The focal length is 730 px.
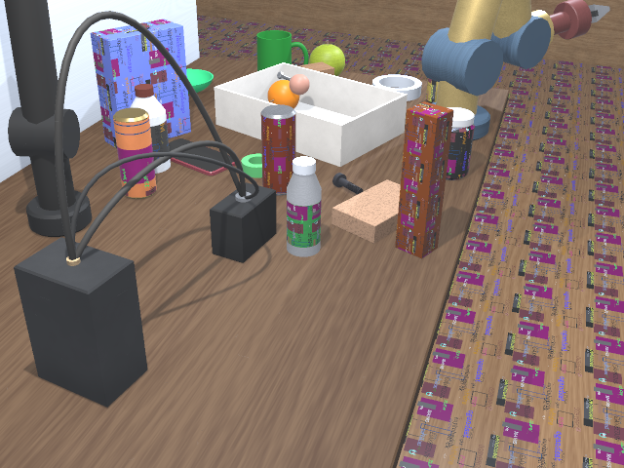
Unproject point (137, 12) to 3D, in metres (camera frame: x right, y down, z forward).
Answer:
(-0.362, -0.462, 1.503)

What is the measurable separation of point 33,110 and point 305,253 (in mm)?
408

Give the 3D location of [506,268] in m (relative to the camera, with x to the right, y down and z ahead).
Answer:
(0.642, 0.114, 2.426)

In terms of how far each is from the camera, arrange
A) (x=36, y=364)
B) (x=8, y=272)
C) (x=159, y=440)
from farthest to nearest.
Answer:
(x=8, y=272) > (x=36, y=364) > (x=159, y=440)

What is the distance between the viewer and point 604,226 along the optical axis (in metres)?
2.680

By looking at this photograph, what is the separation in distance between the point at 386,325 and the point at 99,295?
13.60 inches

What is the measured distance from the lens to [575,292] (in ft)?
7.582

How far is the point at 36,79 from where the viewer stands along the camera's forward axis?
0.933 meters

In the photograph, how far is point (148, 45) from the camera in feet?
4.056

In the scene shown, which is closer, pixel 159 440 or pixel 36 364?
pixel 159 440

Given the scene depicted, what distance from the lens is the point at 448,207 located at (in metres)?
1.122

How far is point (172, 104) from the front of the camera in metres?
1.315

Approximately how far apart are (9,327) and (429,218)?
542mm

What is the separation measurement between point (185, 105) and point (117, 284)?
70.0 centimetres

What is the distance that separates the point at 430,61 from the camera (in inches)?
52.10

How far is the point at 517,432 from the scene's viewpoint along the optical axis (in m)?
1.790

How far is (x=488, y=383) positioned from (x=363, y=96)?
3.050 feet

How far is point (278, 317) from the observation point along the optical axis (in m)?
0.873

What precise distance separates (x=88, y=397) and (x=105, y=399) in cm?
2.6

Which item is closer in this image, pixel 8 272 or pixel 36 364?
pixel 36 364

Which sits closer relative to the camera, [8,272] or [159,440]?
[159,440]

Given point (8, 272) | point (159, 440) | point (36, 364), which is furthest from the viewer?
point (8, 272)

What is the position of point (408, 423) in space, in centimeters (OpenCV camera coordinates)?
(9.8, 19.4, 74.8)
